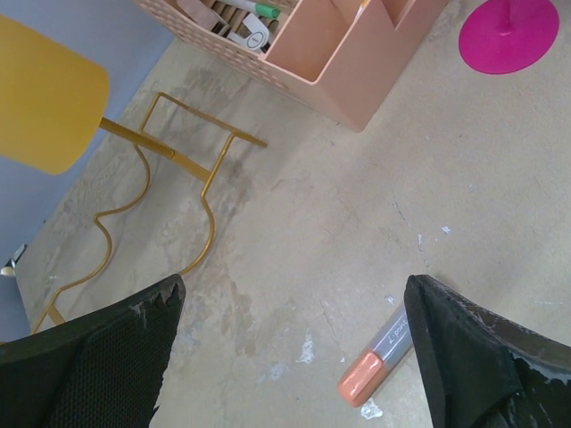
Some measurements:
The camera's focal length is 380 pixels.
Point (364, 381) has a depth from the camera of 0.281 meters.
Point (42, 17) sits 0.484 meters from the camera.
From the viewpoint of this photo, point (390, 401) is 0.283 meters away.
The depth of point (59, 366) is 0.078 meters.
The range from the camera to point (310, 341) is 0.332 meters.
